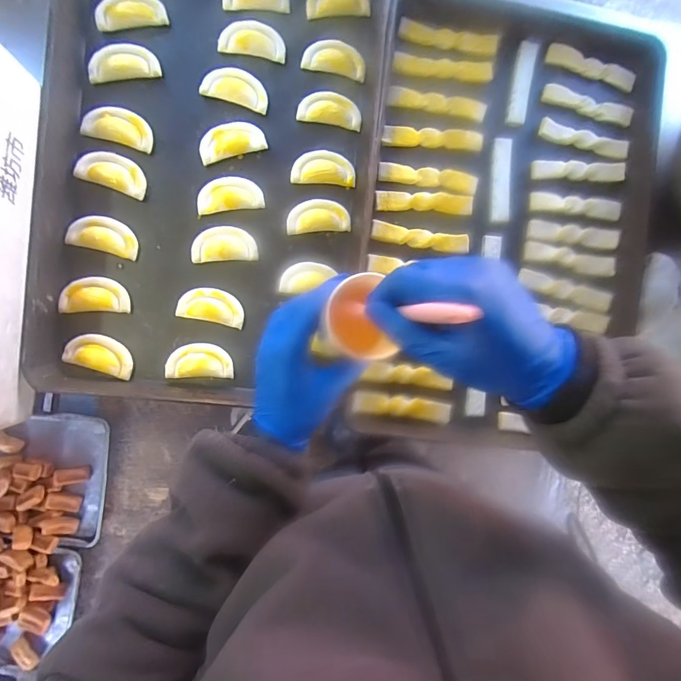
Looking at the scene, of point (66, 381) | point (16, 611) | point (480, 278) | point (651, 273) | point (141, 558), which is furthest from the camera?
point (16, 611)

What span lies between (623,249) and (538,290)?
4.86 inches

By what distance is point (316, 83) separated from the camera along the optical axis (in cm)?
56.2

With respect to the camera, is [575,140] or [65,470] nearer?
[575,140]

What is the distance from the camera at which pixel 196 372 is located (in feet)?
1.78

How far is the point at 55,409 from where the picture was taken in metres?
1.19

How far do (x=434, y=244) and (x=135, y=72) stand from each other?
17.53 inches

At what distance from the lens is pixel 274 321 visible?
38.5 centimetres

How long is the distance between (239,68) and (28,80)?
239mm

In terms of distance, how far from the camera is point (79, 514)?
1202 millimetres

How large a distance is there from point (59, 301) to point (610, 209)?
2.461ft

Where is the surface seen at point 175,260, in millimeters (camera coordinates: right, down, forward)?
(-218, -106, 549)

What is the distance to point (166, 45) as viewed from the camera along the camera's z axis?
54.1cm

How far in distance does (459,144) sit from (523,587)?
1.776 ft

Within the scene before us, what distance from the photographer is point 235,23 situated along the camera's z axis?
21.19 inches

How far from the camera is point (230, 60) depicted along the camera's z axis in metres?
0.55

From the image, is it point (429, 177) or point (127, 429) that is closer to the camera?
point (429, 177)

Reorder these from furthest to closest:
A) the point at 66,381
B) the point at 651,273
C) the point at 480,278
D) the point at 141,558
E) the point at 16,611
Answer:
1. the point at 16,611
2. the point at 651,273
3. the point at 66,381
4. the point at 141,558
5. the point at 480,278

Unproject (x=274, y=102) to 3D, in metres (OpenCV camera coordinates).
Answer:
(-0.088, -0.319, 0.557)

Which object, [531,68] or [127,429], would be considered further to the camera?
[127,429]

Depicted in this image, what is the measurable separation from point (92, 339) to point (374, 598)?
18.17 inches

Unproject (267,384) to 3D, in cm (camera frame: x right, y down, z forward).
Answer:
(-6.4, 3.9, 36.7)

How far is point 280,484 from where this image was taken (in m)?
0.34
